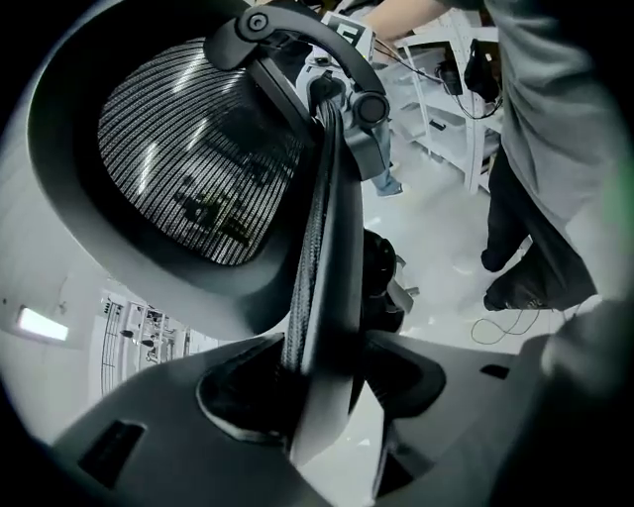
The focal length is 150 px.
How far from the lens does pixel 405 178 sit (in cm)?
106.6

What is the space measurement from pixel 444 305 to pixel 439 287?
0.396 feet

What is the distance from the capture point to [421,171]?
98.2cm

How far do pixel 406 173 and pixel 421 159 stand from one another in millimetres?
187

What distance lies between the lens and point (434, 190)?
90.5 centimetres

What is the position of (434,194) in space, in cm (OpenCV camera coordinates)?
(86.1, -45.1, 90.3)

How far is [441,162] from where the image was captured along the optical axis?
0.871 meters

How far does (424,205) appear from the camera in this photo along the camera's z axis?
94.9cm

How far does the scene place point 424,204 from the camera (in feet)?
3.118

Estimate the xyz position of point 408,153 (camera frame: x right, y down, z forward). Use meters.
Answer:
(0.806, -0.908, 1.067)

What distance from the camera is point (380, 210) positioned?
1192 millimetres

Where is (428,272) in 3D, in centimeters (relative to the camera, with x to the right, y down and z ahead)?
(74.4, 12.1, 87.6)

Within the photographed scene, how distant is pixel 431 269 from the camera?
86.7 centimetres

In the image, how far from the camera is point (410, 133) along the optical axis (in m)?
0.911

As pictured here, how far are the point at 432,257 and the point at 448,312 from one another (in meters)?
0.375
